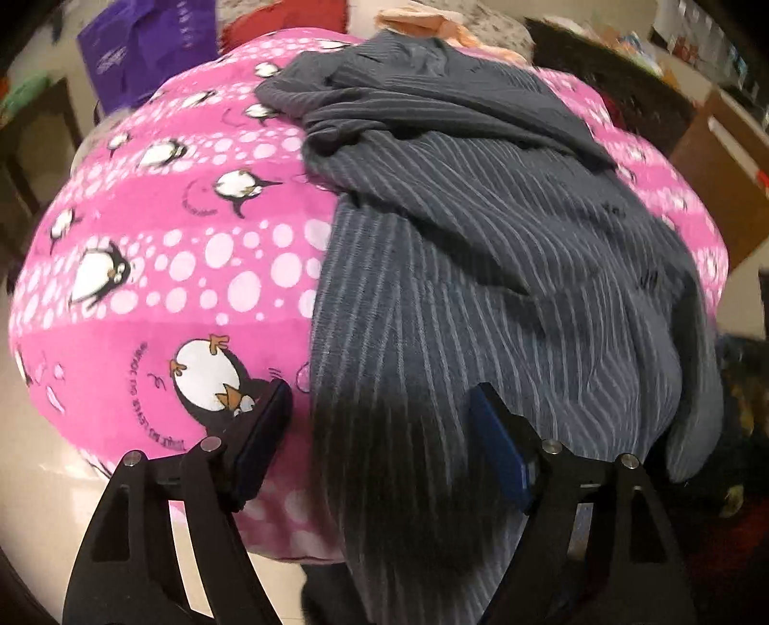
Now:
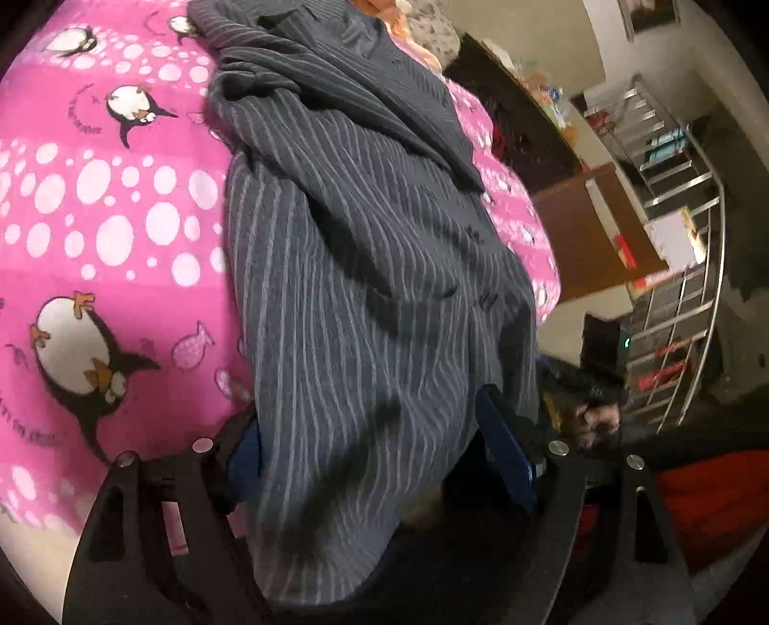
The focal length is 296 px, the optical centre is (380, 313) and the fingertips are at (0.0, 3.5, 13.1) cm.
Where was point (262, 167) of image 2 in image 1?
[366, 203]
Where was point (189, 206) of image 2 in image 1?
[309, 251]
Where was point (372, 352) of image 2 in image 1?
[514, 358]
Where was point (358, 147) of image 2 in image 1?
[464, 158]
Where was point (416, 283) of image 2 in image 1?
[552, 274]
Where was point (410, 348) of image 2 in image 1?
[561, 347]
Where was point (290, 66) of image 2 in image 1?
[363, 109]
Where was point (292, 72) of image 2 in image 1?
[368, 113]
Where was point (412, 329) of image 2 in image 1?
[558, 325]
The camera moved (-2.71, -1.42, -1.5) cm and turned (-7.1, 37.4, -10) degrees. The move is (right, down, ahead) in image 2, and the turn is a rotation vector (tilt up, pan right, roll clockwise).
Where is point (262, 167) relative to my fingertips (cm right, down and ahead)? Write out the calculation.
Match in image 1: (366, 203)
Lens distortion: too large to triangulate
Depth ≈ 14.5 cm
Right of the camera ≈ -6.8 cm
Down from the camera ≈ -8.4 cm
From the fingertips = (right, down, depth) − fingertips = (-6.8, -8.4, 14.5) − (0.0, 3.5, 13.1) = (-6.8, -11.9, 1.4) cm
Between the fingers? no
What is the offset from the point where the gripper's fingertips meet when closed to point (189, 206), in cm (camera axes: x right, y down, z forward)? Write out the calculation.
Match in image 1: (309, 251)
Lens distortion: too large to triangulate
Depth ≈ 11.7 cm
Right of the camera ≈ -9.4 cm
Down from the camera ≈ -5.3 cm
From the fingertips = (right, down, depth) − fingertips = (-9.4, -5.3, 11.7) − (0.0, 3.5, 13.1) = (-9.4, -8.8, -1.4) cm
Between the fingers? no
